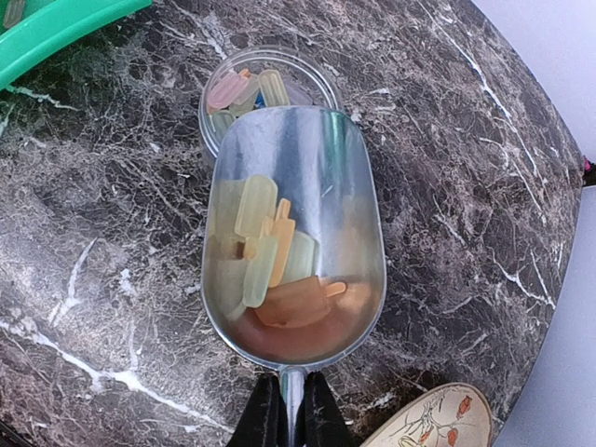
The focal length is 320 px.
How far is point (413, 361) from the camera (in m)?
0.252
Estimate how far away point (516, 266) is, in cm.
30.3
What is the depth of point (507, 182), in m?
0.308
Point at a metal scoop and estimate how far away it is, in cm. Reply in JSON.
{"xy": [309, 149], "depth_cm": 12.3}
